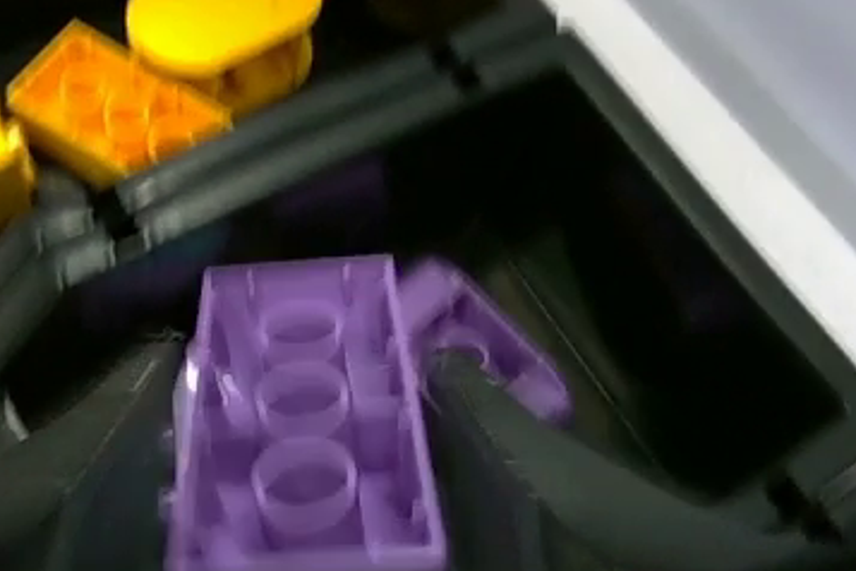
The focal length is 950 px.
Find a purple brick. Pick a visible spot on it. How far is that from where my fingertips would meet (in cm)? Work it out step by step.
Where the fingertips would meet: pixel (299, 366), depth: about 14.9 cm
Purple brick: pixel (303, 502), depth: about 12.6 cm
Ahead = object depth - fingertip depth = 12.6 - 14.9 = -2.3 cm
Right of the fingertips: about 0.1 cm
Down from the fingertips: about 1.5 cm
Distance = sqrt(ahead^2 + right^2 + down^2) = sqrt((-2.3)^2 + 0.1^2 + 1.5^2) = 2.7 cm
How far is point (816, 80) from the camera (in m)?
0.326
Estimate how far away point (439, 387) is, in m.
0.126
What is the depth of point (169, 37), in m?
0.275
